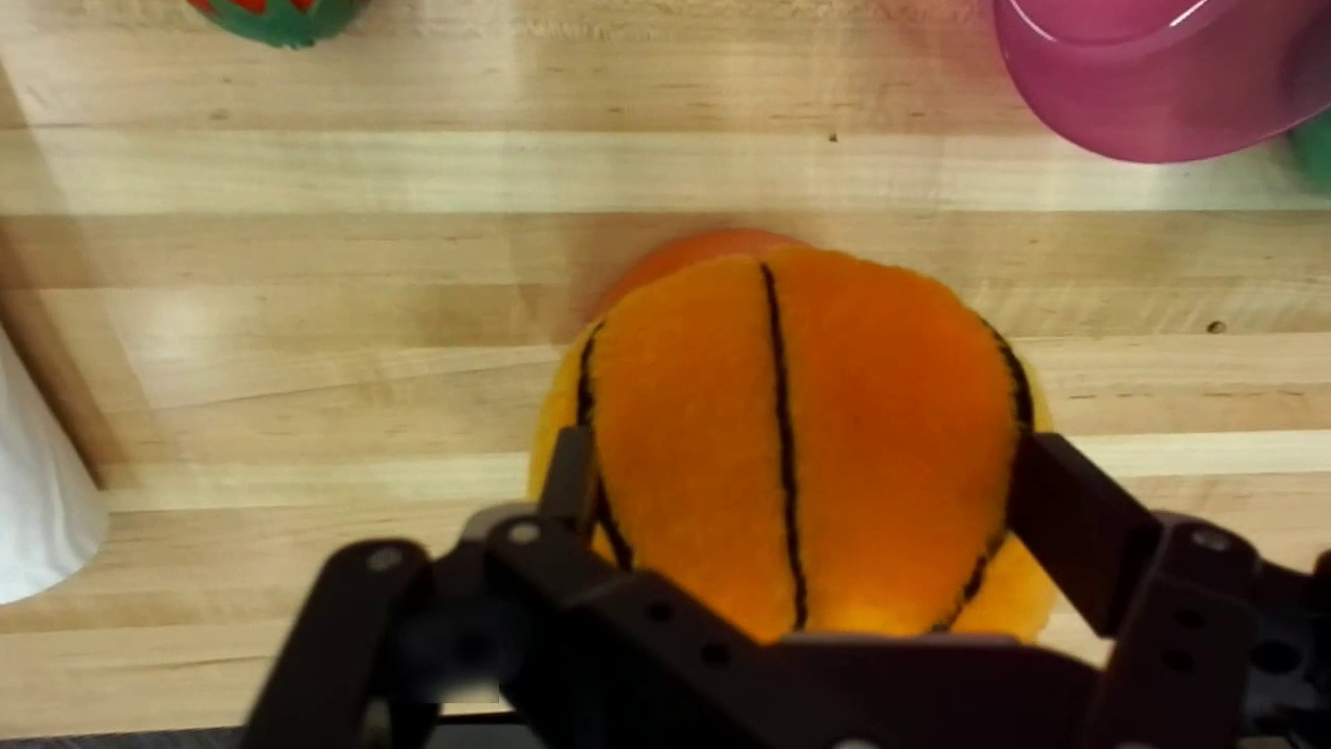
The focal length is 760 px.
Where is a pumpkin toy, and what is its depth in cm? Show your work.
Location: (884, 438)
Opposite edges: (534, 442), (1015, 442)
Apparent size = 1015 - 534 = 481 px
True size ~ 10.4 cm
Depth = focal length * true size / apparent size = 760 * 10.4 / 481 = 16.4 cm
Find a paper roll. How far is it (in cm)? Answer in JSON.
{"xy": [42, 500], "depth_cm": 26.7}
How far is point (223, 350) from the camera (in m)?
0.27
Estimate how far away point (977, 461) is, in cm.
15.3
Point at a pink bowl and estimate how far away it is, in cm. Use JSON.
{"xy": [1155, 82], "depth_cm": 21.7}
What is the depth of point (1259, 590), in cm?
10.7
